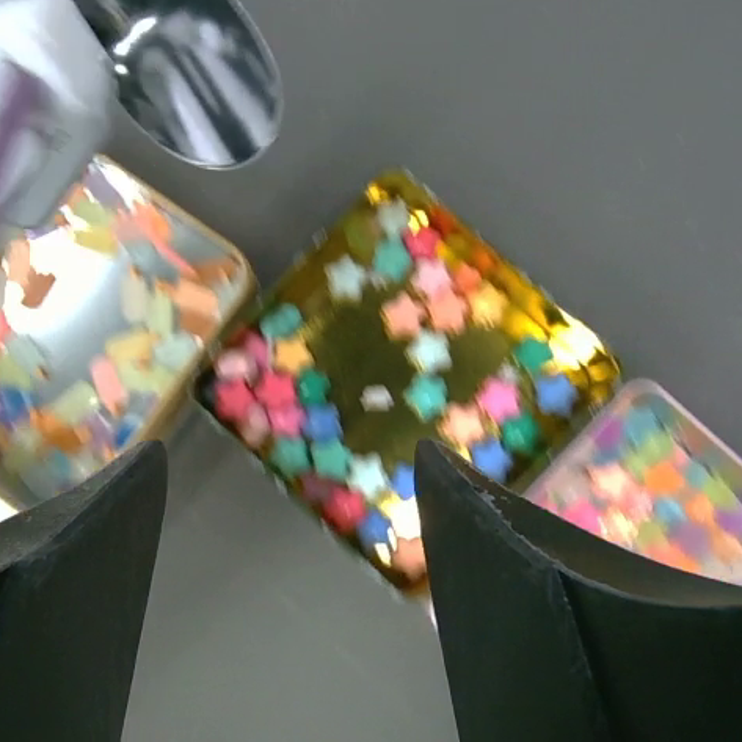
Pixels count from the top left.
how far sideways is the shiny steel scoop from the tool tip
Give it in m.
0.032 m left.
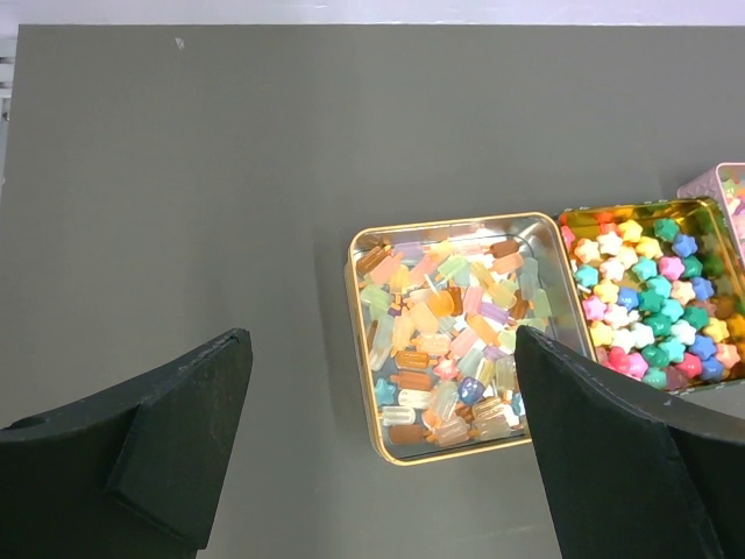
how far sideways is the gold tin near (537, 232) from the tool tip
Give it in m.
0.144 m right.
